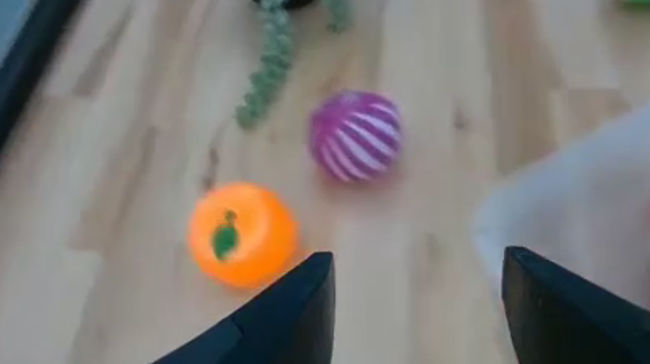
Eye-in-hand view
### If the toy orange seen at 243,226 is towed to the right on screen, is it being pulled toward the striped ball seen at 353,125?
yes

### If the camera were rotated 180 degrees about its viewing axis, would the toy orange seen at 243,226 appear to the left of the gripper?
no

